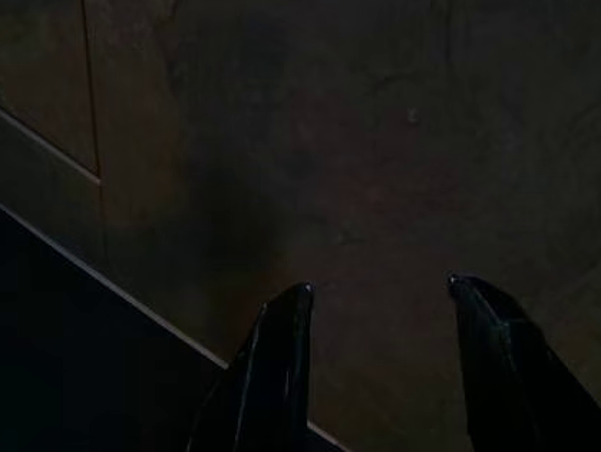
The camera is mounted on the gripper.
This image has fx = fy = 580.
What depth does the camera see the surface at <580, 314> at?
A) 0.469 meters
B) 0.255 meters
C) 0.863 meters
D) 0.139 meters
B
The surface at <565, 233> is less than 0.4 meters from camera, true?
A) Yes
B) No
A
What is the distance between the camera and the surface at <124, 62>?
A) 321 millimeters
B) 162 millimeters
A
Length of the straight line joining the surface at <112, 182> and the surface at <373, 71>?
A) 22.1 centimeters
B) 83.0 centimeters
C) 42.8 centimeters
A
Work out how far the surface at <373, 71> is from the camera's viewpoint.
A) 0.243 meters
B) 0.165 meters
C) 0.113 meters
A
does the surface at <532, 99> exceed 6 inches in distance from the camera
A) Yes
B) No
A
